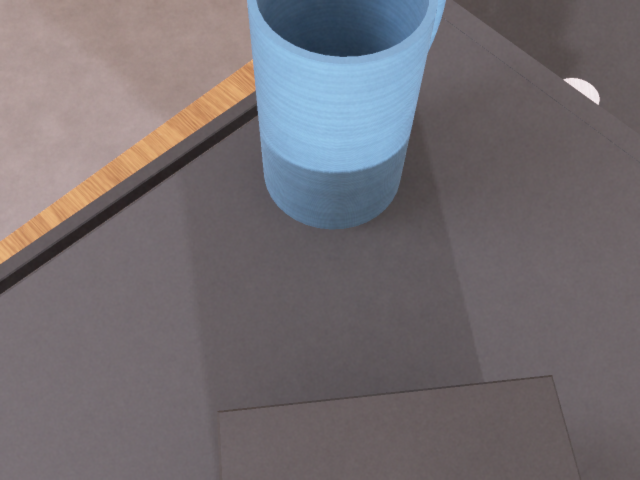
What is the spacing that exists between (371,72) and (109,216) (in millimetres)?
341

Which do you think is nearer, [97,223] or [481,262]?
[481,262]

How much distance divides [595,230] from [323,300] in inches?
5.10

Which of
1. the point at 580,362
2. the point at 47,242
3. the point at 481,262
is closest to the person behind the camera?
the point at 580,362

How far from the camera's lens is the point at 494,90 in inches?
14.01

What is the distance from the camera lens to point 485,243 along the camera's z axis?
1.028 ft

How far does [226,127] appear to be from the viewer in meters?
0.547

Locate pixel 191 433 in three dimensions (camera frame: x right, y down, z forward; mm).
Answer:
(-50, 76, 271)

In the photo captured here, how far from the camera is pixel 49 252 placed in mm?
496

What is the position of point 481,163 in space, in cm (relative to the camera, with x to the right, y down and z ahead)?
(7.8, -3.7, 33.4)

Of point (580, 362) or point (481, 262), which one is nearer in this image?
point (580, 362)

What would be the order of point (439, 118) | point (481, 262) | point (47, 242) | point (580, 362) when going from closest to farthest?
point (580, 362) < point (481, 262) < point (439, 118) < point (47, 242)

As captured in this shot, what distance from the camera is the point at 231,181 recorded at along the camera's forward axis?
32.7cm

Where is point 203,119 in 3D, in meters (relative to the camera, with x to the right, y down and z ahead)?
(-0.122, -0.126, 0.728)

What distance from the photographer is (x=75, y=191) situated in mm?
683

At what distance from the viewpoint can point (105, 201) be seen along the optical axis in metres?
0.510

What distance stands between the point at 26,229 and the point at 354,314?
471 millimetres

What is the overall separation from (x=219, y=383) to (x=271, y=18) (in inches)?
5.72

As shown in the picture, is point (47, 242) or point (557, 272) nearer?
point (557, 272)

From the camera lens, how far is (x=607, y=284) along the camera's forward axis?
30.5 cm

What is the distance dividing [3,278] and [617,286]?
39.0cm

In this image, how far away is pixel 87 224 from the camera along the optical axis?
50.5 centimetres

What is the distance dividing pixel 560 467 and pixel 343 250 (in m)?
0.140
